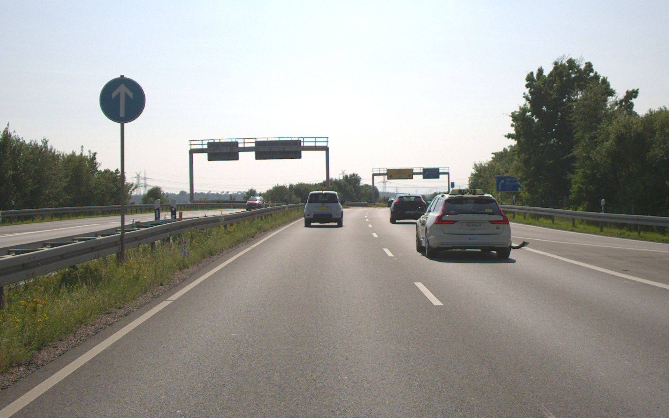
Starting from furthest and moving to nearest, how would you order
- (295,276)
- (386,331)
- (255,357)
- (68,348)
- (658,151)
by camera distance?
(658,151)
(295,276)
(386,331)
(68,348)
(255,357)

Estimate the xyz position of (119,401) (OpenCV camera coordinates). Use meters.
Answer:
(-1.51, 1.39, 8.45)

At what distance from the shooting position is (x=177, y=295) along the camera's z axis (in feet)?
54.6

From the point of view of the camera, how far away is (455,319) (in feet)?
46.1

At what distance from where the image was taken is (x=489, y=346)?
38.1ft

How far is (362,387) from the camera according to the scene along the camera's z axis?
915 centimetres

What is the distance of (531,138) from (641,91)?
24.2 ft

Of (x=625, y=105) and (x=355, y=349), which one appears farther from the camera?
(x=625, y=105)

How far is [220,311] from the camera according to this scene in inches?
574

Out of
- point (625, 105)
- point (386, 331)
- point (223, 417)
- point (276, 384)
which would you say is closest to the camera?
point (223, 417)

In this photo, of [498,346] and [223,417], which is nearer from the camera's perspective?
[223,417]

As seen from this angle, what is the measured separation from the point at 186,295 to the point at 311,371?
7.03 metres

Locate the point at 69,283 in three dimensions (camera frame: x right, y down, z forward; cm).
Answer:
(-367, 109, 1666)

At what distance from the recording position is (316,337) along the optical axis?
39.8 ft

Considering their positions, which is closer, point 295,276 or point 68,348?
point 68,348

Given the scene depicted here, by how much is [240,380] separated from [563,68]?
209 ft

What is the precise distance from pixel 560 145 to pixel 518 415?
6181 cm

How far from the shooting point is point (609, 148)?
53791 mm

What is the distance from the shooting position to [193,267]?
894 inches

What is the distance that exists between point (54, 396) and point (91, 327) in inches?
174

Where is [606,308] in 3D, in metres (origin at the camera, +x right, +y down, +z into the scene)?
(3.50, 1.32, 15.26)

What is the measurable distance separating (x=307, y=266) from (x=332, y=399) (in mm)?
14316

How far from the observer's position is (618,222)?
52183mm
